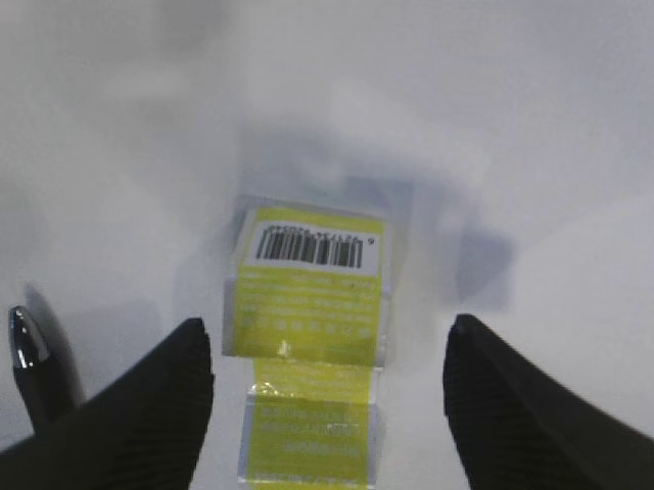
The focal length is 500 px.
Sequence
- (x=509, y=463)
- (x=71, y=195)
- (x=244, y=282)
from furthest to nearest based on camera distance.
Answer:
1. (x=71, y=195)
2. (x=244, y=282)
3. (x=509, y=463)

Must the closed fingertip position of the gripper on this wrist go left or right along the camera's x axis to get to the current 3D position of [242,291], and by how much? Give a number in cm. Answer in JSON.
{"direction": "left", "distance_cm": 1.9}

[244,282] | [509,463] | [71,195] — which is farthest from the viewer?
[71,195]

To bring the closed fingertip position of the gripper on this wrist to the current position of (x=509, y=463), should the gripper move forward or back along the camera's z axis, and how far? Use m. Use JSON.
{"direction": "back", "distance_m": 0.038}

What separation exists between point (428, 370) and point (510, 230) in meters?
0.046

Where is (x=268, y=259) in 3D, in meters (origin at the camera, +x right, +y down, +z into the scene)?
(-0.015, 0.008, 0.119)

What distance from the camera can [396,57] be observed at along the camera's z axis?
123 millimetres

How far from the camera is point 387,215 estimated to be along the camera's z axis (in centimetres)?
13.3

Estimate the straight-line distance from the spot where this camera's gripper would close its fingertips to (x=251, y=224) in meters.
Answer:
0.034

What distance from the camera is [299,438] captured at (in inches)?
5.69

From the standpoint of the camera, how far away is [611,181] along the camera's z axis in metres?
0.127

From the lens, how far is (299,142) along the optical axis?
0.130 m

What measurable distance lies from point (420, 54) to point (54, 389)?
13.7cm

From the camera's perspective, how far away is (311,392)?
0.147 metres

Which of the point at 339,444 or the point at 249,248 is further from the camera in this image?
the point at 339,444

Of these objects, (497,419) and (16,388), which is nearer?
(497,419)

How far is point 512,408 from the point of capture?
0.082 meters

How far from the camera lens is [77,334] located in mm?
150

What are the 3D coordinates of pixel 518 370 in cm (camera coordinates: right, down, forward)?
(3.4, 2.6, 9.0)

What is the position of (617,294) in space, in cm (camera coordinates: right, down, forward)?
(7.7, 1.8, 13.5)

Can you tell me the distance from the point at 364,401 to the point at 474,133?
3.23 inches

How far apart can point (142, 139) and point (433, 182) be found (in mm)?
77

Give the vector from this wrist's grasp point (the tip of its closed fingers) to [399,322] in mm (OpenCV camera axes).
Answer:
(21, 2, 20)

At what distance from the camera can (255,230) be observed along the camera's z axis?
129mm

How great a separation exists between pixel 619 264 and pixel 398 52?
0.080 meters
